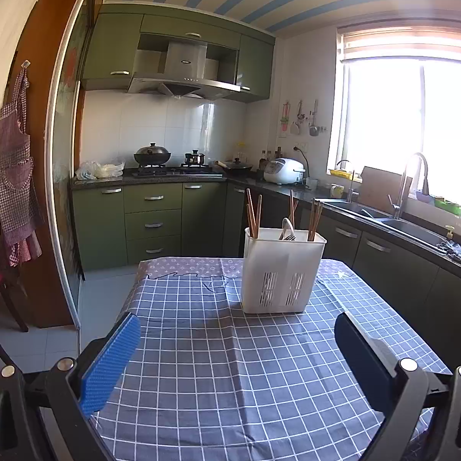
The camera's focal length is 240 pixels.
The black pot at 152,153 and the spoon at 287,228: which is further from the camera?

The black pot is deeper.

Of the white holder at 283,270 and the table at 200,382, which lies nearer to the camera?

It looks like the table is nearer.

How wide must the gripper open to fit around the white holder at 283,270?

Roughly 14.1 centimetres.

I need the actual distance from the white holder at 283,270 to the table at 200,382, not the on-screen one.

Just about 23.5 centimetres.

